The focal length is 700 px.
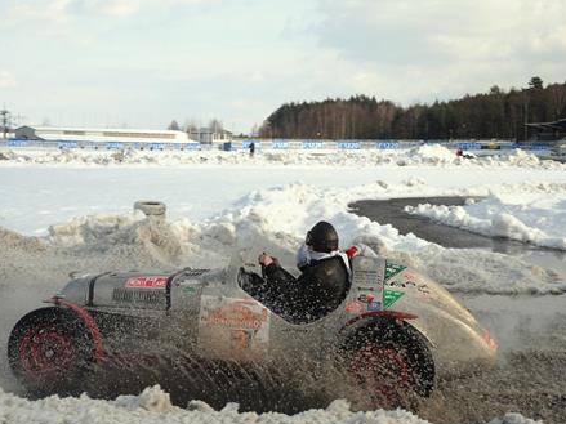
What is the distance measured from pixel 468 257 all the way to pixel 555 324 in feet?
14.1

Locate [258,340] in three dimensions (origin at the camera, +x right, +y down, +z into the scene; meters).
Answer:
(-0.21, 1.08, 5.84)

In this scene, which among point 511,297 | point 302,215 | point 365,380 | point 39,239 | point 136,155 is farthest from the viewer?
point 136,155

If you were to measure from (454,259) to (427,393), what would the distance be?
7238mm

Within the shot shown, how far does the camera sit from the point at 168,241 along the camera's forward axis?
1265 cm

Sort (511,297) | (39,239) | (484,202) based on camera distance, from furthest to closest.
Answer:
(484,202)
(39,239)
(511,297)

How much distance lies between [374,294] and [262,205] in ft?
44.7

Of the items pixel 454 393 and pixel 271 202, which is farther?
pixel 271 202

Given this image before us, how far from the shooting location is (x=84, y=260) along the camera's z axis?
1201cm

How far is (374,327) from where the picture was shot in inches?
231

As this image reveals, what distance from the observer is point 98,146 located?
6426cm

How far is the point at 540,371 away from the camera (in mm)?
6889

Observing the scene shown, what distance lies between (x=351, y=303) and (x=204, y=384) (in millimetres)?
1458

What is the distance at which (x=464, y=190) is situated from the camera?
3104 centimetres

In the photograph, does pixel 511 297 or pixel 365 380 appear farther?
pixel 511 297

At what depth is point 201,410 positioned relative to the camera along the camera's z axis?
16.6 ft

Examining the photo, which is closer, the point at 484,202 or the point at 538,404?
the point at 538,404

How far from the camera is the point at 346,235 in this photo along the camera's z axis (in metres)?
15.1

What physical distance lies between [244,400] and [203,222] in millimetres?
11388

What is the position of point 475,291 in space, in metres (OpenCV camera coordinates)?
(2.89, 1.21, 10.69)

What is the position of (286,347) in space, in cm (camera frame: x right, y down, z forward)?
(3, 113, 584)

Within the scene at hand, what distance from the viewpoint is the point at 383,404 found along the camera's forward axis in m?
5.71

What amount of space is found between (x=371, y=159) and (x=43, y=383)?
51689mm
